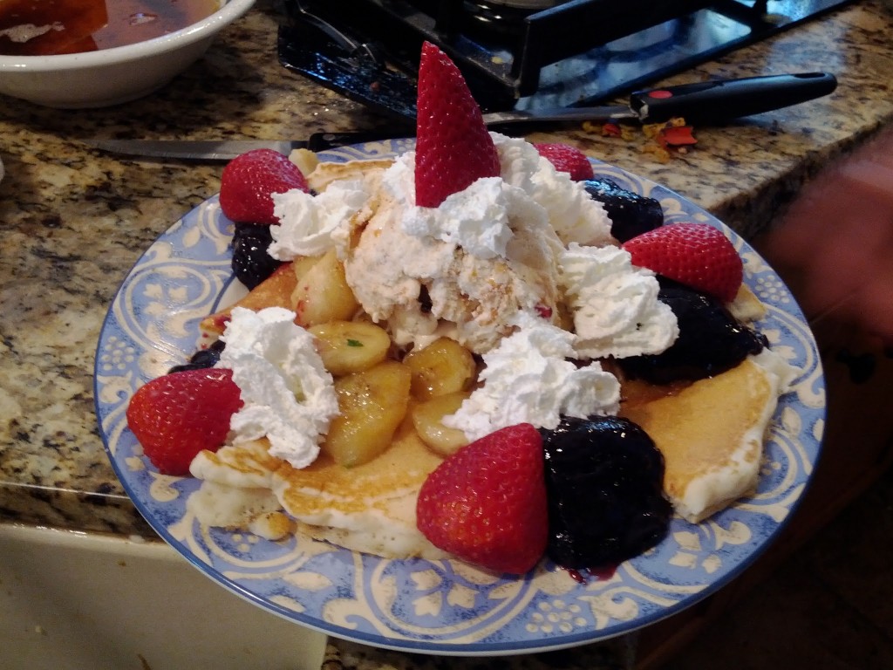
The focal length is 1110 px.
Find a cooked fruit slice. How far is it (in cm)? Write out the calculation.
Pixel: (368, 413)
Opposite edges: (338, 463), (397, 362)
Apparent size = sqrt((397 - 338)^2 + (463 - 362)^2) = 117 px
True size: about 4.3 cm
Depth = focal length * true size / apparent size = 1110 * 4.3 / 117 = 40.8 cm
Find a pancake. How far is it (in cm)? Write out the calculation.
Pixel: (399, 473)
Opposite edges: (194, 468), (770, 419)
Apparent size = sqrt((770 - 194)^2 + (468 - 419)^2) = 578 px
True size: about 20.4 cm
Depth = focal length * true size / apparent size = 1110 * 20.4 / 578 = 39.2 cm
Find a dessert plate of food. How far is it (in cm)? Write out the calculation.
Pixel: (454, 391)
Opposite edges: (96, 364), (819, 422)
Apparent size = sqrt((819 - 96)^2 + (422 - 364)^2) = 725 px
True size: about 26.5 cm
Depth = focal length * true size / apparent size = 1110 * 26.5 / 725 = 40.6 cm
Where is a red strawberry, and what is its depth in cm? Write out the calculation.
Pixel: (447, 133)
Opposite edges: (437, 47), (453, 192)
Apparent size = sqrt((453 - 437)^2 + (192 - 47)^2) = 146 px
True size: about 5.3 cm
Depth = focal length * true size / apparent size = 1110 * 5.3 / 146 = 40.3 cm
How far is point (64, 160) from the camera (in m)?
0.593
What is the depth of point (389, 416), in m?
0.403
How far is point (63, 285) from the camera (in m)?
0.508
